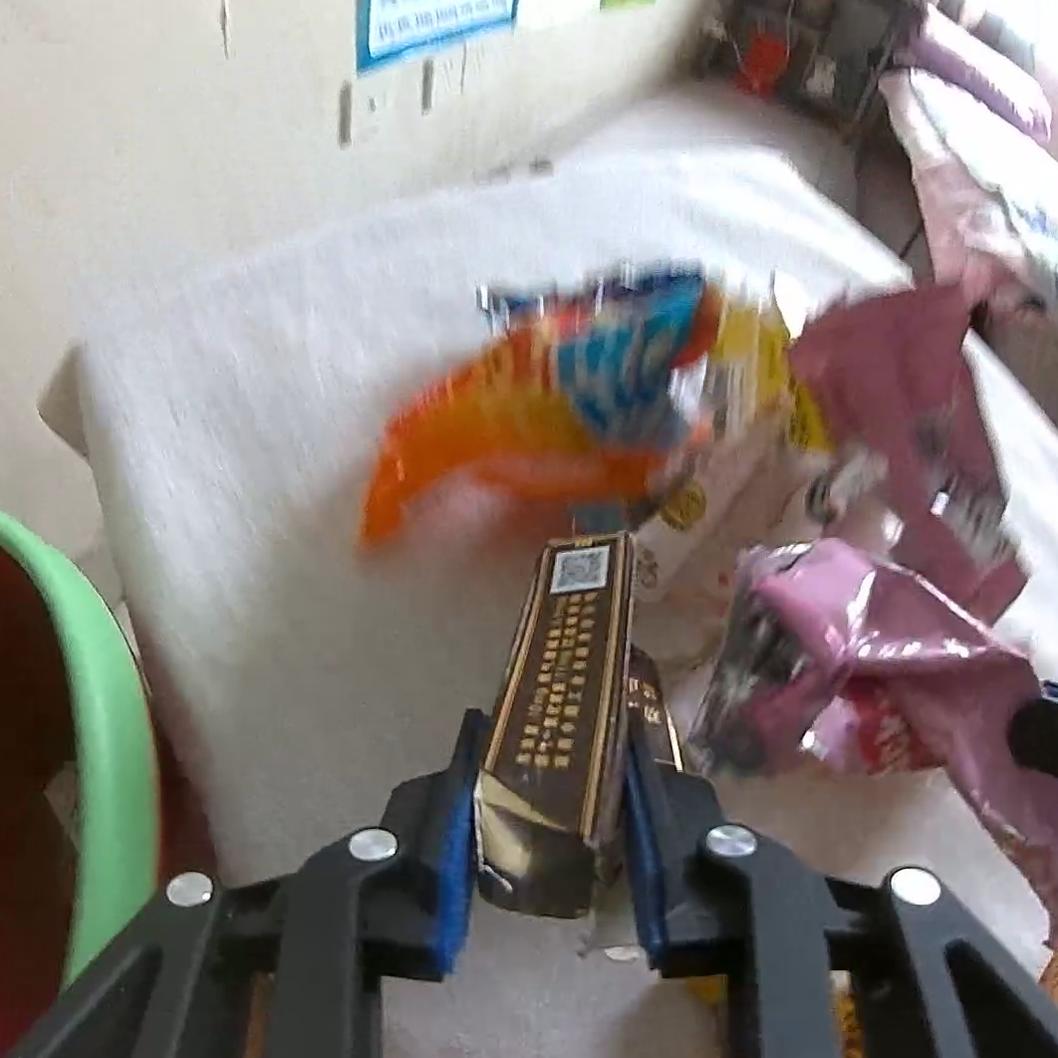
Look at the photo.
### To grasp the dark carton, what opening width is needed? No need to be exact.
23 mm

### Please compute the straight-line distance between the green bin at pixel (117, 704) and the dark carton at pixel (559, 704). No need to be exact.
139 mm

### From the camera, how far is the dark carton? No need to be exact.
105 mm

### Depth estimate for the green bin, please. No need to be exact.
146 mm

